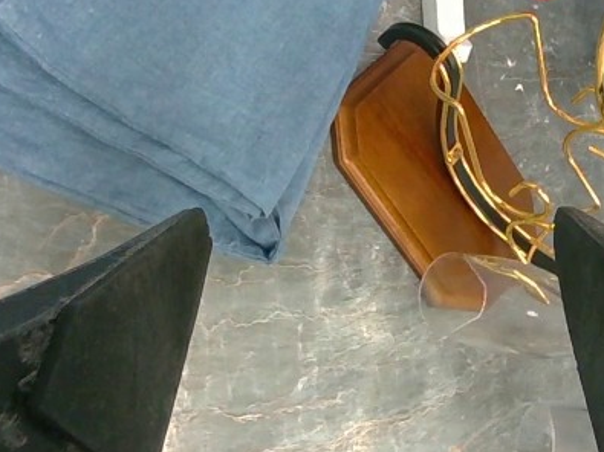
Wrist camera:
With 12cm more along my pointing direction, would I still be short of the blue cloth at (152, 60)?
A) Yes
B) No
A)
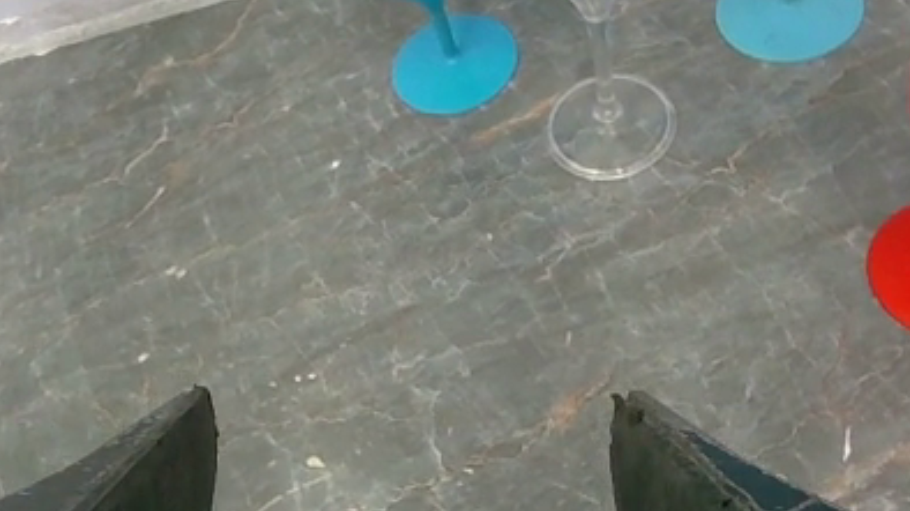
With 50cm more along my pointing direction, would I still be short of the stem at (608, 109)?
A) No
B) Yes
A)
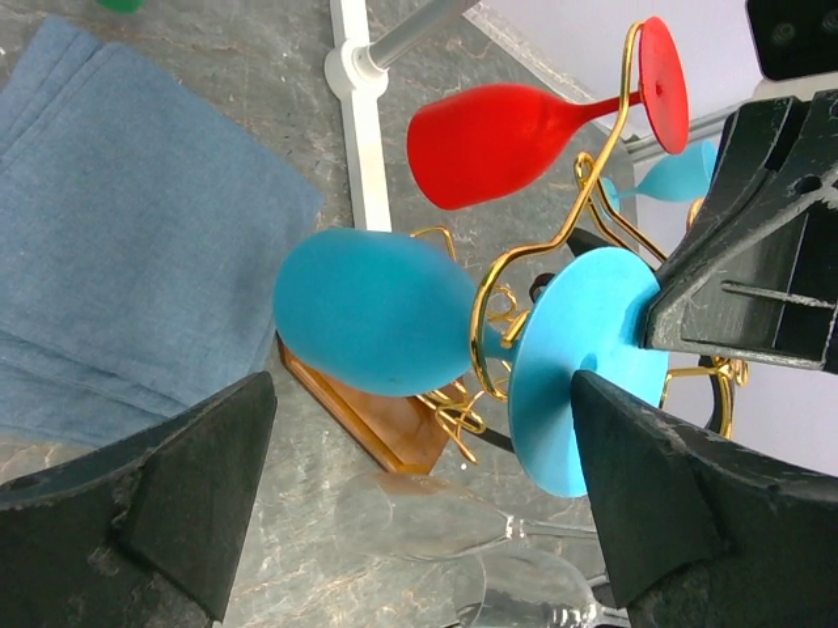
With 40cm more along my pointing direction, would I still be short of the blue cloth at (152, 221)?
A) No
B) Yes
A)
